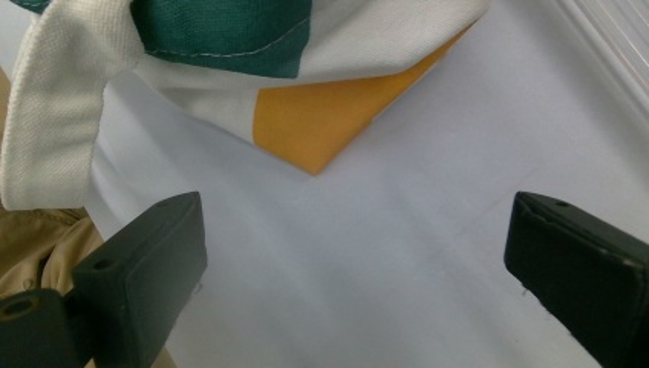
Prompt: Please report the distance between the lens and the spot at pixel x=403, y=112. Measure in millimetres.
Response: 172

Prompt: Please report the distance between the lens and the spot at pixel x=332, y=293. Measure in millimetres.
Response: 176

Prompt: Please report the distance between the lens and the spot at pixel x=146, y=140. Measure in millimetres.
Response: 192

Prompt: Please report the distance between the lens and the spot at pixel x=259, y=269. Measure in millimetres.
Response: 182

Prompt: Please report the distance between the lens and the spot at pixel x=288, y=69. Measure in millimetres.
Response: 111

